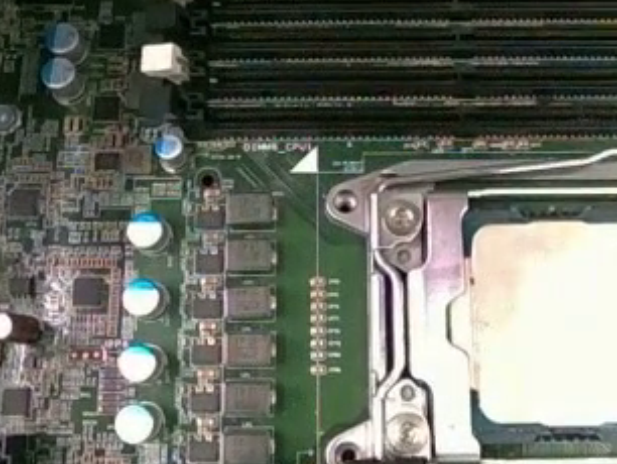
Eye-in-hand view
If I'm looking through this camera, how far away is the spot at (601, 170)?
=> 0.186 metres.
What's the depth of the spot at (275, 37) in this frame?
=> 0.194 metres.
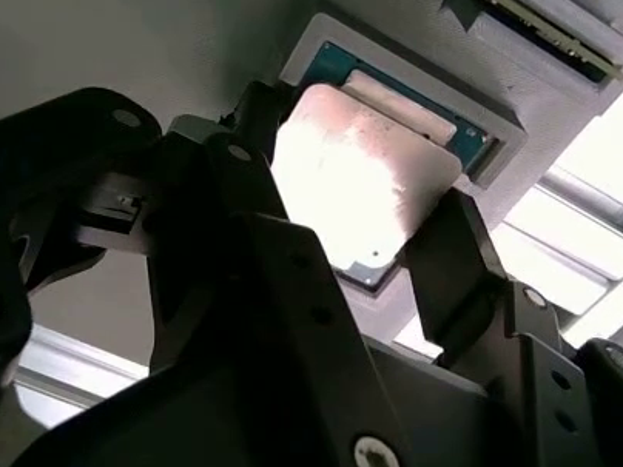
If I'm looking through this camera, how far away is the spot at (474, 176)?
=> 0.148 metres.
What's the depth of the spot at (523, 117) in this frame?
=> 0.151 metres.
